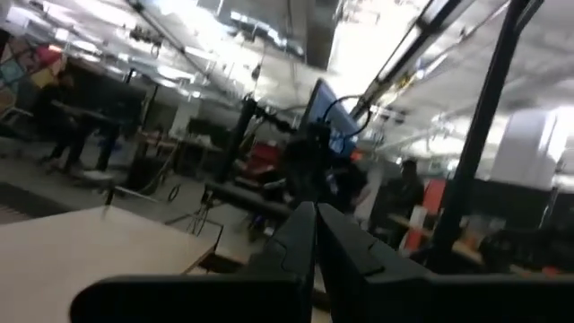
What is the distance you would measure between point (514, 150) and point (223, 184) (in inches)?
150.61

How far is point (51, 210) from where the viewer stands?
2698 mm

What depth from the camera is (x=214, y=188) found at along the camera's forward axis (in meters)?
1.204

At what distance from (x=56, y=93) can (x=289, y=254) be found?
512.0cm

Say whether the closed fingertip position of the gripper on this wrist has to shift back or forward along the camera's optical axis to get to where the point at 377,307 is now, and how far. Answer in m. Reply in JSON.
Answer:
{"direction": "back", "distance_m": 0.057}

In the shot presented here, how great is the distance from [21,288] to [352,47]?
3787 mm

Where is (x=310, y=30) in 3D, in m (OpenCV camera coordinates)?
(0.243, -1.537, 3.321)

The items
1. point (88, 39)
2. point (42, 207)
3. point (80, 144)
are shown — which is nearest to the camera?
point (42, 207)

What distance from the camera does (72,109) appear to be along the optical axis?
3874 mm

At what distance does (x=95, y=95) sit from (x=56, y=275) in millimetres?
4477

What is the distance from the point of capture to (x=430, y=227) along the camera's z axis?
2.762 metres

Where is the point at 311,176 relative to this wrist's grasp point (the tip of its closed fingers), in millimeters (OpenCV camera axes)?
(31, 3, 427)

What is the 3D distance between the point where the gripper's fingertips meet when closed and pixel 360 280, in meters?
0.050

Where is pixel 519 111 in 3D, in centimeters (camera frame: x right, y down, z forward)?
(289.0, -65.8, 360.8)

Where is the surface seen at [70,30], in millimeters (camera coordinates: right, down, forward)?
(-3552, -2173, 4658)

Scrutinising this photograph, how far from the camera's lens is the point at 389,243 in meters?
3.535

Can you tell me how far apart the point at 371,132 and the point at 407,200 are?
1756 millimetres

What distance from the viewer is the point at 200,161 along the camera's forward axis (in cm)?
527.9

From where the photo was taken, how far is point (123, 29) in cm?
481.8

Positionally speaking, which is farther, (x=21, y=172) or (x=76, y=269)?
(x=21, y=172)

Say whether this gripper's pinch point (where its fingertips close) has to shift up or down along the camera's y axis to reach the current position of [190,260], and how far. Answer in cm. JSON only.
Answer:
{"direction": "down", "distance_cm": 10.9}

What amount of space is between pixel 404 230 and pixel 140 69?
15.889 feet

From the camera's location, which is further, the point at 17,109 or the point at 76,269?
the point at 17,109

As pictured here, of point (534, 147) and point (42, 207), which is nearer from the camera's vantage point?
point (42, 207)

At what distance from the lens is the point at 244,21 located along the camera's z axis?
12.199 ft

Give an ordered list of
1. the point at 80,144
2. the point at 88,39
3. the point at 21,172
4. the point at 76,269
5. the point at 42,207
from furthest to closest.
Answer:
the point at 88,39 → the point at 80,144 → the point at 21,172 → the point at 42,207 → the point at 76,269

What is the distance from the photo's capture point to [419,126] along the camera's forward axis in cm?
483.9
